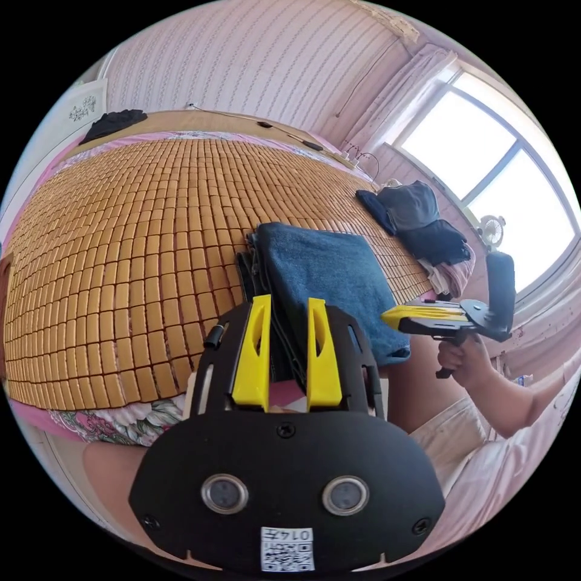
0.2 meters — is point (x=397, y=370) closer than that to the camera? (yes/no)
no
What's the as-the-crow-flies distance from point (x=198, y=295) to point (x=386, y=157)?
238 centimeters
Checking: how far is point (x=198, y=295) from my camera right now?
23 centimeters
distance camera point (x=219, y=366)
7 centimeters
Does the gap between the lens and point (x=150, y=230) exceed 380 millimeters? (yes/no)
no
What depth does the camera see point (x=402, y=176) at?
138 centimeters
